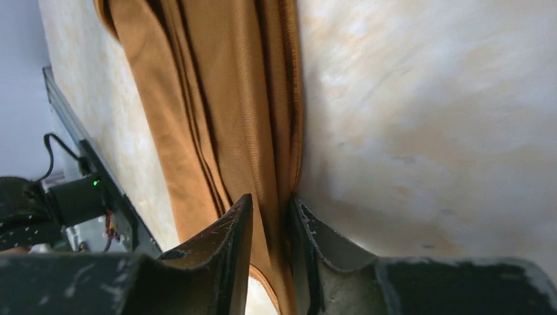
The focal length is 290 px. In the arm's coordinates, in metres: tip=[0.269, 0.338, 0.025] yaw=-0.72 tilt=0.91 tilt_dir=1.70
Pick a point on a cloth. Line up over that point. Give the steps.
Cloth: pixel (211, 48)
Where the gripper would land: (284, 192)
Gap right in the image ≈ -0.050 m
Gap up in the image ≈ 0.075 m
Image right, in the arm's axes = (cos(yaw), sin(yaw)) = (cos(-0.72), sin(-0.72)) = (0.752, -0.659)
Image up, in the arm's axes = (-sin(yaw), cos(yaw)) = (0.659, 0.752)
Move = gap right × image right + gap up × image up = -0.050 × (0.752, -0.659) + 0.075 × (0.659, 0.752) = (0.012, 0.089) m
Goal = tip + move = (0.269, 0.338) + (0.012, 0.089) = (0.281, 0.427) m
Distance to move = √(0.012² + 0.089²) = 0.090 m
Already lined up (within 0.02 m)? 0.090 ≥ 0.02, so no
